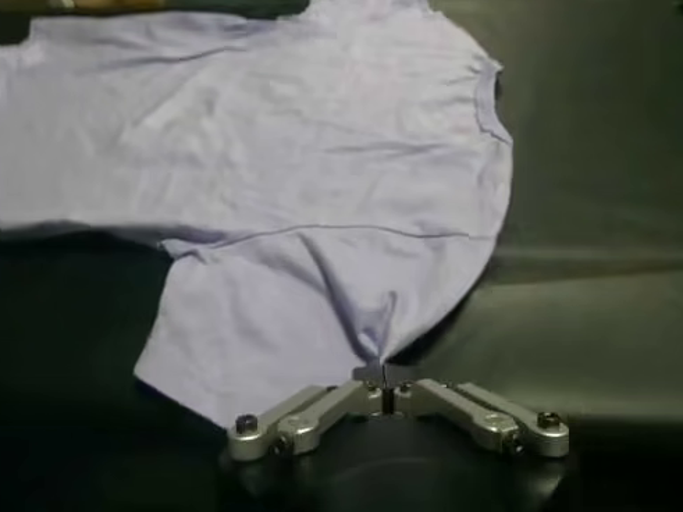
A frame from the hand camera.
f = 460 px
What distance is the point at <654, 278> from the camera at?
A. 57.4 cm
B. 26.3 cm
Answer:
B.
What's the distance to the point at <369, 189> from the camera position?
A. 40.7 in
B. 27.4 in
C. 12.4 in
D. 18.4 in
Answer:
C.
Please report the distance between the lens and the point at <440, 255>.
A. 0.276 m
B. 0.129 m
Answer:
A.
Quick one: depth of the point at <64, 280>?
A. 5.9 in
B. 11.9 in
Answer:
B.
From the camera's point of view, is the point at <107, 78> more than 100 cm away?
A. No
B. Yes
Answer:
A.
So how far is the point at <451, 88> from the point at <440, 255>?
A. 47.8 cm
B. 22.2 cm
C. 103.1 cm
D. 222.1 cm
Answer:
B.
